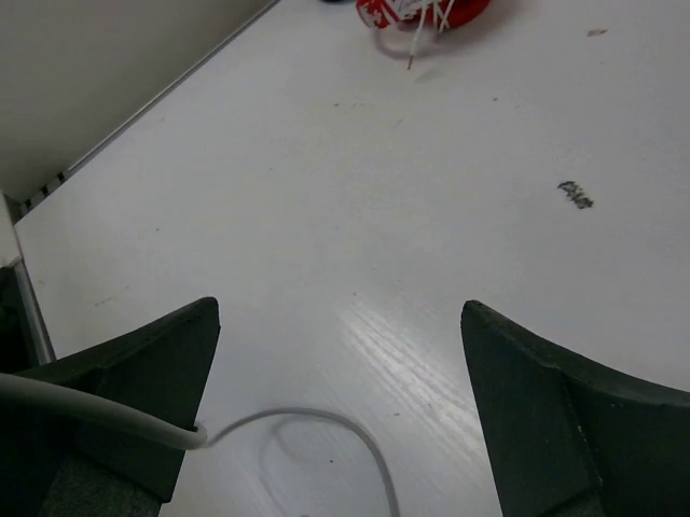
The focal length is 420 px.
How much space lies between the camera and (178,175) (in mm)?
483

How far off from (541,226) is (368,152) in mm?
171

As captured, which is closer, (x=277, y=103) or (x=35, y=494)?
(x=35, y=494)

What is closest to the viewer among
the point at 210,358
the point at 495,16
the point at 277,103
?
the point at 210,358

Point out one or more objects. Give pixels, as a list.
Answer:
- cable [312, 411]

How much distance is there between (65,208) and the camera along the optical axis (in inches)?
21.00

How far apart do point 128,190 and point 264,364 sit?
323 millimetres

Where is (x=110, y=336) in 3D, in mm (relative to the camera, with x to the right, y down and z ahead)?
(-222, 74, 381)

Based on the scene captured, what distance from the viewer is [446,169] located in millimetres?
347

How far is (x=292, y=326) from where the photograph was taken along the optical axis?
12.54 inches

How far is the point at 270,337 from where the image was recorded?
32.0cm

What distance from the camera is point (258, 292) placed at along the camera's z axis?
34.8 centimetres

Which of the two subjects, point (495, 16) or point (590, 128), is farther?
point (495, 16)

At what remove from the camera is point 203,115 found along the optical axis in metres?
0.533

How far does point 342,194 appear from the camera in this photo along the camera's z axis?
1.226 feet

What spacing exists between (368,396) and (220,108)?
41.7 centimetres

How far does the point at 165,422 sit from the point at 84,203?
51.6 cm

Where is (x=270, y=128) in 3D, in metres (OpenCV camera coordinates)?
(-0.093, -0.140, 0.467)
